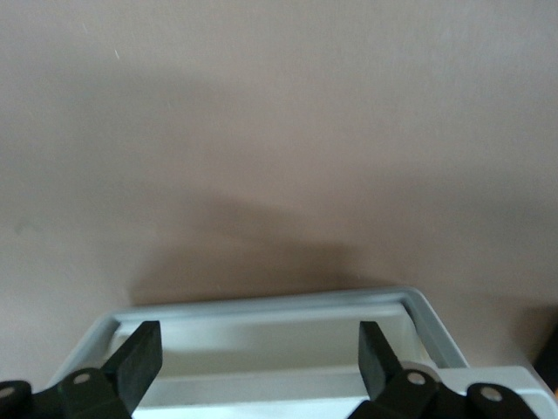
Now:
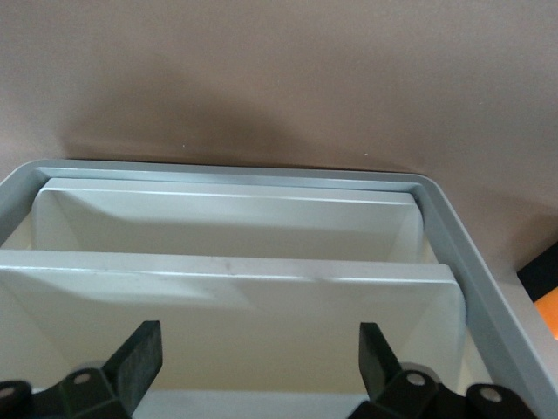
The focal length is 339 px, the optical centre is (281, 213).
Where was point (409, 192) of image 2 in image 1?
[399, 301]
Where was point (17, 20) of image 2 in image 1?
[110, 221]
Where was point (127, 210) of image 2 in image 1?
[176, 343]
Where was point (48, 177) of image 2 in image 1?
[119, 322]
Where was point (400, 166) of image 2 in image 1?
[387, 281]
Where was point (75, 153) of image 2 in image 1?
[138, 301]
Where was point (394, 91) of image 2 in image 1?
[365, 228]
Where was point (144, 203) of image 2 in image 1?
[189, 336]
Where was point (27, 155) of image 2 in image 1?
[104, 307]
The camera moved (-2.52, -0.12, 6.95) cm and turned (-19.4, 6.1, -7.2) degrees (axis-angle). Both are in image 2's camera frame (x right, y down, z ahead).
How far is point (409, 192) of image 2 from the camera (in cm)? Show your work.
In image 1: (399, 301)
Lens distortion: small
With the camera's turn undone = (399, 301) rotated by (19.4, -6.1, 7.2) degrees = (352, 195)
Shift in x = 352 - 409 = -57 px
Pixels from centre = 352 - 281 = 71 px
Depth = (focal length * move right - pixels from centre * move ahead) / shift = (339 * (-2.52) - 71 * 6.95) / (-57) = (-854.28 - 493.45) / (-57) = -1347.73 / (-57) = 23.6 cm
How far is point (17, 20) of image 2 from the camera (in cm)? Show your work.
In image 1: (110, 221)
Lens distortion: small
With the camera's turn undone = (110, 221) rotated by (19.4, -6.1, 7.2) degrees = (57, 72)
Shift in y = 72 - 20 = 52 px
Pixels from centre = 72 - 213 = -141 px
Depth = (focal length * move down - pixels from centre * move ahead) / shift = (339 * (-0.12) - (-141) * 6.95) / 52 = (-40.68 - (-979.95)) / 52 = 939.27 / 52 = 18.1 cm
